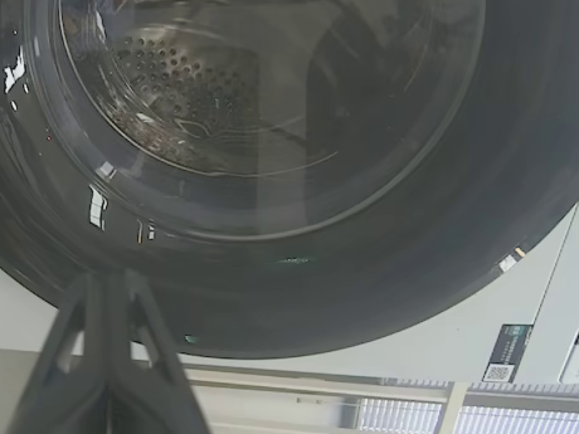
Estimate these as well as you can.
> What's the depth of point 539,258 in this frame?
I'd estimate 47.9 cm.
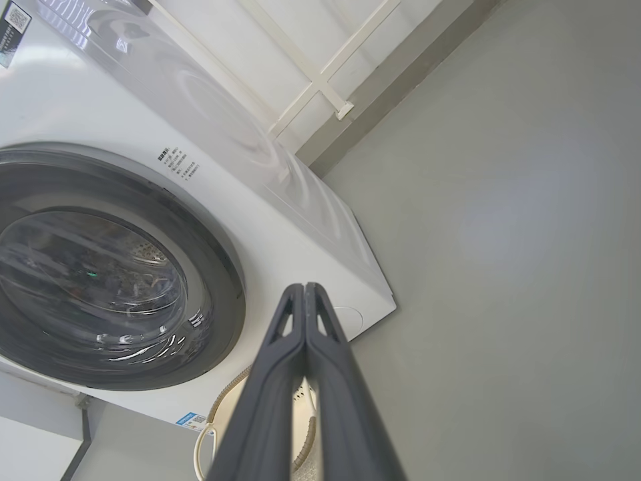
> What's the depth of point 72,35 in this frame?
I'd estimate 31.5 cm.
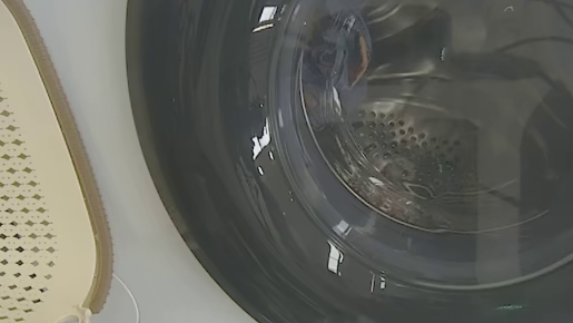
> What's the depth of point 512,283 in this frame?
I'd estimate 38.9 cm.
